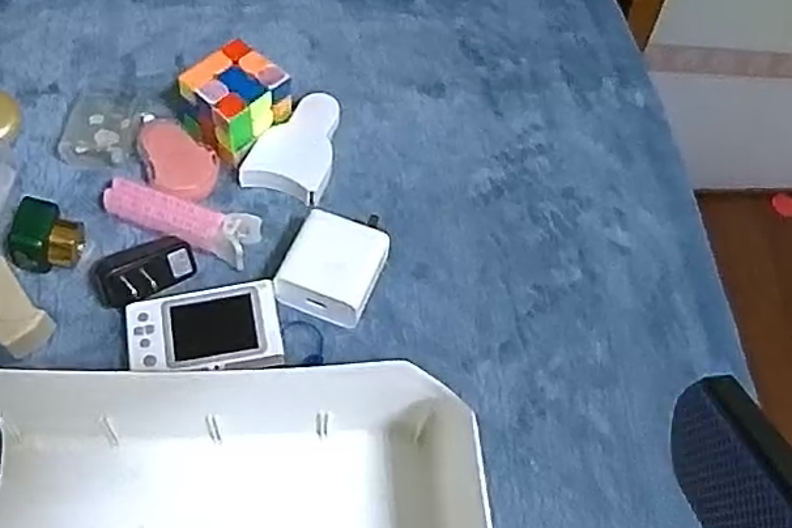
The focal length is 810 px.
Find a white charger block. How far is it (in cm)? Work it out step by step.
Pixel: (330, 271)
Opposite edges: (310, 314), (352, 221)
Size in the image = √((352 − 310)² + (314 − 221)²) = 102 px
Actual size ≈ 6.1 cm
Distance = focal length × actual size ÷ size in the image = 810 × 6.1 ÷ 102 = 48.4 cm
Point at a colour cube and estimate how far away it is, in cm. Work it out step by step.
Pixel: (235, 94)
Opposite edges: (200, 61), (265, 131)
Size in the image = √((265 − 200)² + (131 − 61)²) = 96 px
Actual size ≈ 6.4 cm
Distance = focal length × actual size ÷ size in the image = 810 × 6.4 ÷ 96 = 54.0 cm
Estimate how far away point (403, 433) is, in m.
0.427
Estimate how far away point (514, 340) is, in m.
0.472
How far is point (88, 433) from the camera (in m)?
0.413
